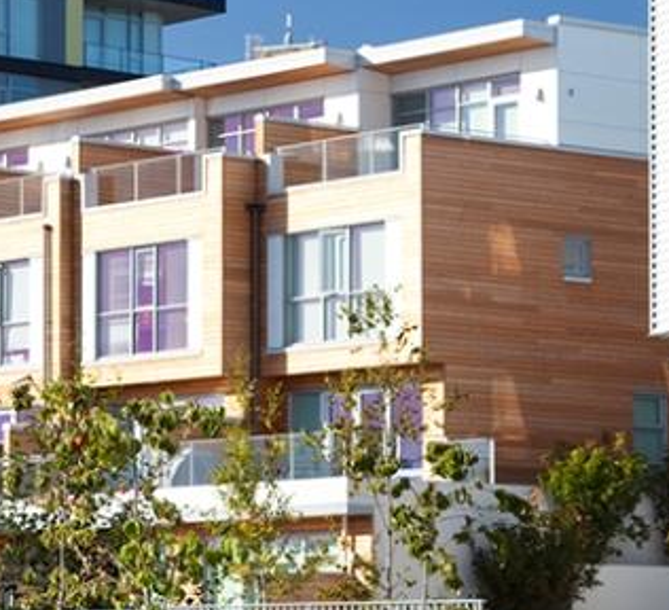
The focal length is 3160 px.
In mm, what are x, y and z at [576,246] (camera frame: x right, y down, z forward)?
(4523, -1087, 58957)

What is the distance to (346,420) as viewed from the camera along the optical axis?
45088 mm

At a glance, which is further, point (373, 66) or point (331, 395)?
point (373, 66)

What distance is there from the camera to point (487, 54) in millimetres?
67806

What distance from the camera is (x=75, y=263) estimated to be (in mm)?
63452

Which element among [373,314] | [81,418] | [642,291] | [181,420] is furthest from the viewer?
[642,291]

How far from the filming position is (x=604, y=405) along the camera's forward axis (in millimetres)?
59045

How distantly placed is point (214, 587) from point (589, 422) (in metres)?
37.8

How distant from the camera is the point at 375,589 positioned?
43934 mm

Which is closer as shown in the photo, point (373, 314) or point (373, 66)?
point (373, 314)

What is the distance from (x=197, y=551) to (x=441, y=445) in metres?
10.3

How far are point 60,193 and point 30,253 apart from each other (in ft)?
4.47

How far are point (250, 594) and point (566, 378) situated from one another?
45.4 ft

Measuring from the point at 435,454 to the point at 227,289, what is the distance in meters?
32.2

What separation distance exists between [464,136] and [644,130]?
38.1ft

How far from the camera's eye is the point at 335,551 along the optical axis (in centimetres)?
5310

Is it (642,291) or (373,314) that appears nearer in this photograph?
(373,314)

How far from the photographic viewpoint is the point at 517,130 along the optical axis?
6697 cm

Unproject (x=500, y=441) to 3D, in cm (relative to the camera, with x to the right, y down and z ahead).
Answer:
(304, 250, 5774)

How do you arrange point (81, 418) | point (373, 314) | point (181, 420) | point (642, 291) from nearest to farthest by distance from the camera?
point (181, 420) → point (81, 418) → point (373, 314) → point (642, 291)

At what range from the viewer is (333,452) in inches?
1962

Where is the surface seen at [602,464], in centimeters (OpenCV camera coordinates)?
(474, 283, 5586)

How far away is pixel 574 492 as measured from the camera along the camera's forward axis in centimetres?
5530
